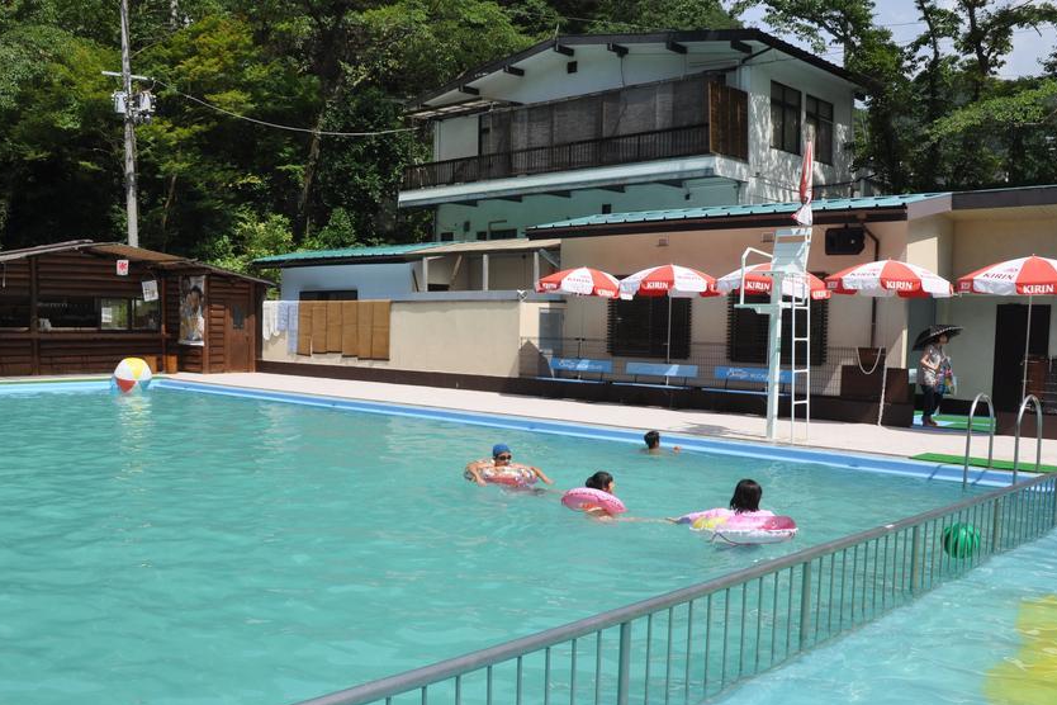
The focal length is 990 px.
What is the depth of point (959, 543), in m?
8.04
